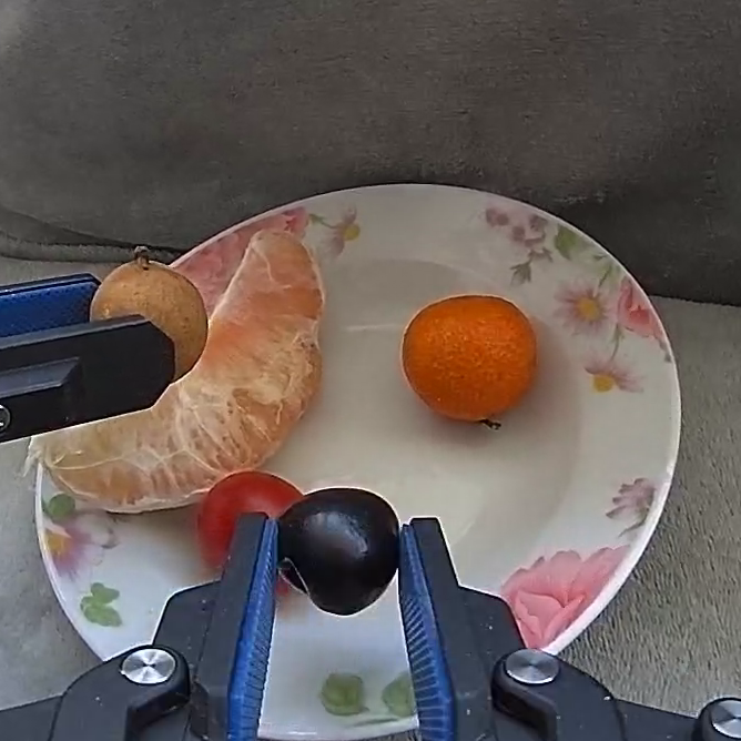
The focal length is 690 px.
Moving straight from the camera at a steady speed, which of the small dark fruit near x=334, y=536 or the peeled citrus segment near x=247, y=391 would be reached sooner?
The small dark fruit.

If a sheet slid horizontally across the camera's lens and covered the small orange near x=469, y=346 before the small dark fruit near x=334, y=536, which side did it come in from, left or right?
Right.

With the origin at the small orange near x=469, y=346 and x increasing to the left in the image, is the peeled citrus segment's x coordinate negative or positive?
Positive.

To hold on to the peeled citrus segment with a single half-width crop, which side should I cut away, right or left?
Right.

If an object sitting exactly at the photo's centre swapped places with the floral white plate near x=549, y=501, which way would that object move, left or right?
Right.

